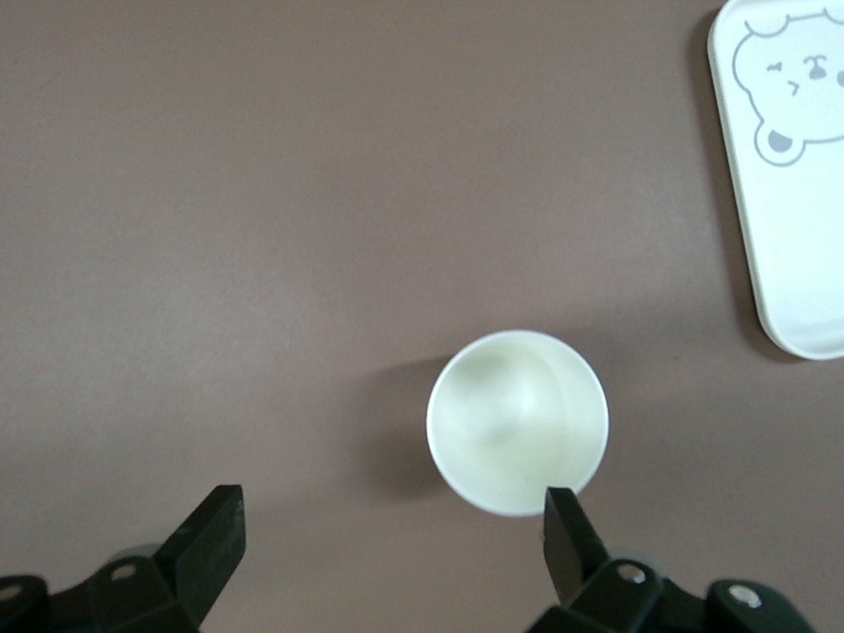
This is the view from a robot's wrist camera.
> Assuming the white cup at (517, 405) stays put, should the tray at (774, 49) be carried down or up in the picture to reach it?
down
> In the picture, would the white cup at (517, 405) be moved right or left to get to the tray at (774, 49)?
right
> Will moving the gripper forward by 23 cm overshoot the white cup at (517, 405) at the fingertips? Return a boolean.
true
